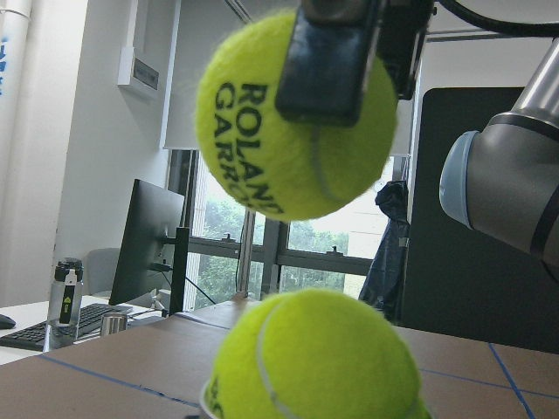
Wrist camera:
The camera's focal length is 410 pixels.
sensor-to-held ball at (261, 130) distance (cm): 11.7
the spot at (233, 78) depth estimate (cm): 11.9
closest to lens, the spot at (38, 386) or the spot at (253, 114): spot at (253, 114)
Euclidean the held ball at (261, 130)–the spot at (207, 310) (cm): 113.2
distance from camera to the spot at (293, 167) (cm): 12.1
the spot at (194, 405) camera depth (cm): 57.8
lens-to-spot at (448, 404) distance (cm): 67.4
3D distance between the spot at (293, 167) and the spot at (38, 386) (cm): 63.7
